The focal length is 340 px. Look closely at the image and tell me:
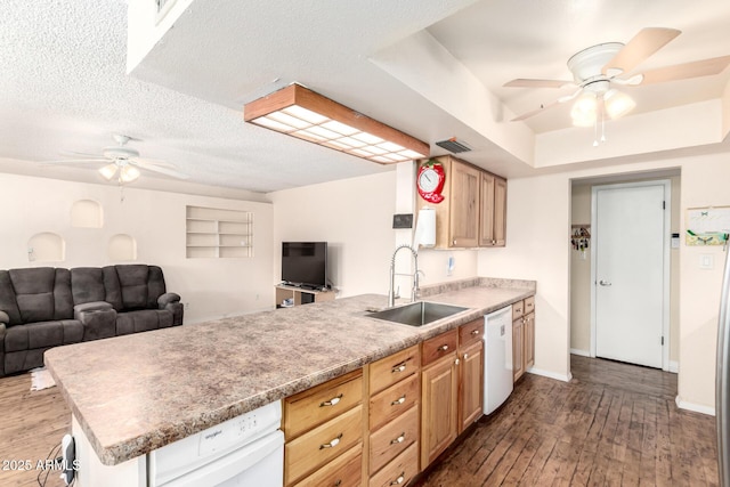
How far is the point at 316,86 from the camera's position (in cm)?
159

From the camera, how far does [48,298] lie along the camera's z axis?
158 inches

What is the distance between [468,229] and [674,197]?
2.47 m

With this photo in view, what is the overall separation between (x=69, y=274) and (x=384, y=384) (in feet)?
15.3

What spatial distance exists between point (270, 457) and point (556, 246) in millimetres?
3317

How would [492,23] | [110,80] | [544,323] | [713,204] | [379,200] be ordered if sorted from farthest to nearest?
[379,200] → [544,323] → [713,204] → [110,80] → [492,23]

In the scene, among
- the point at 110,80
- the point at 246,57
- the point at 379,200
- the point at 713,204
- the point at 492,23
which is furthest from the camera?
the point at 379,200

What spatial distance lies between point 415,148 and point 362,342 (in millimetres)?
1400

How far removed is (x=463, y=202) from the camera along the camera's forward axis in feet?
9.55

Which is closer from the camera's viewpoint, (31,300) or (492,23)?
(492,23)

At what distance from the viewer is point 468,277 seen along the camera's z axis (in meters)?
3.74

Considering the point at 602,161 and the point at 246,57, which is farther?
the point at 602,161

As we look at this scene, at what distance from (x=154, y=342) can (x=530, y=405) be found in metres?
2.84

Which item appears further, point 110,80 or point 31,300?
point 31,300

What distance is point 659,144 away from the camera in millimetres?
2623

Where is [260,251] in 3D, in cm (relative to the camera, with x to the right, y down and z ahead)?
(-193, 15, 625)

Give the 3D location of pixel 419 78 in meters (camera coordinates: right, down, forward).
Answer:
(0.26, -0.80, 1.64)

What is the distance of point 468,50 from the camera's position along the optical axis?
1.86 metres

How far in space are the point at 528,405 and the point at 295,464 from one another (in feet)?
7.79

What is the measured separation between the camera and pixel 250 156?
3.67 m

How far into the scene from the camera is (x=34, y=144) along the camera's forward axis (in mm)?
3223

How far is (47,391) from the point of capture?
3064mm

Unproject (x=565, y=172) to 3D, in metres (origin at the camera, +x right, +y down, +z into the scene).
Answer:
(2.01, -0.71, 3.39)
